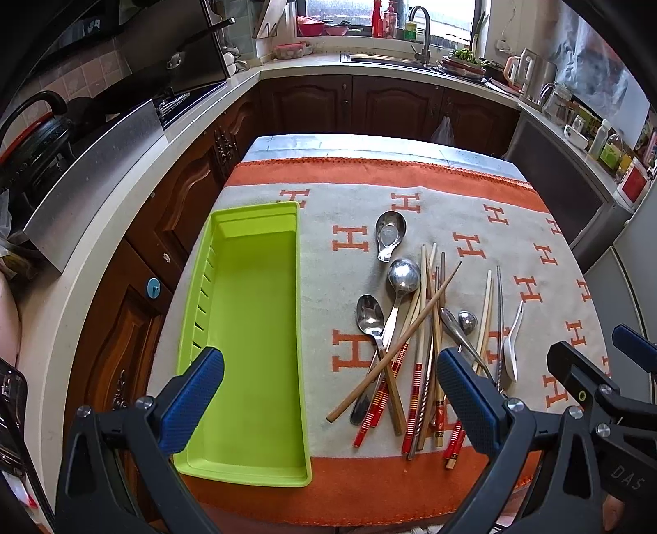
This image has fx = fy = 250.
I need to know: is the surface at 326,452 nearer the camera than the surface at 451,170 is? Yes
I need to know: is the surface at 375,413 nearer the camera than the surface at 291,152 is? Yes
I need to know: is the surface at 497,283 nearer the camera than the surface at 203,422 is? No
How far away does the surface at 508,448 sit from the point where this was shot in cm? 4.4 centimeters
